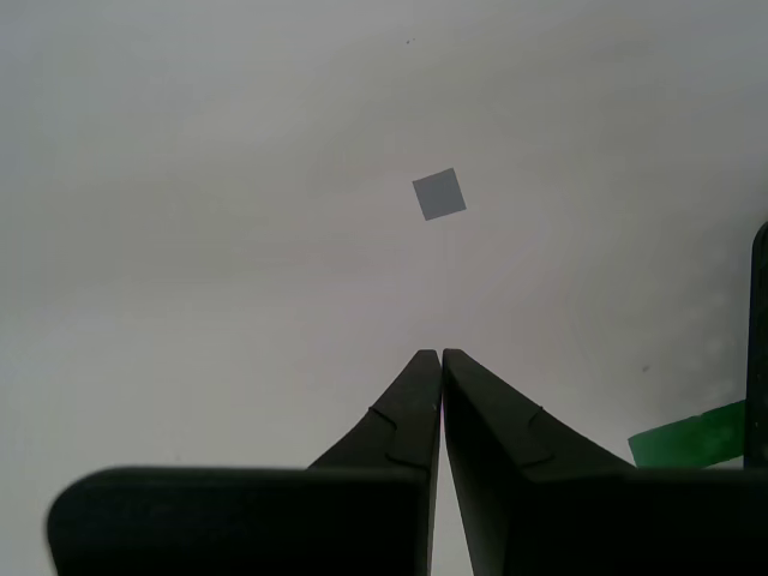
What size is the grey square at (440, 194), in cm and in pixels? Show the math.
True span ≈ 2.3 cm
Edge pixels: (418, 202), (459, 188)
Span in the image = √((459 - 418)² + (202 - 188)²) = 43 px
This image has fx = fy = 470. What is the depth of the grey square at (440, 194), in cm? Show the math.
Depth = focal length · true span / span in the image = 470 · 2.3 / 43 = 25.1 cm
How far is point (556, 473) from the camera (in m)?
0.055
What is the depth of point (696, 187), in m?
0.250
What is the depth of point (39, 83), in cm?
26.3
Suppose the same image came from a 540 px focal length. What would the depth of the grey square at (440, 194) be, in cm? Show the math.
Depth = focal length · true span / span in the image = 540 · 2.3 / 43 = 28.9 cm
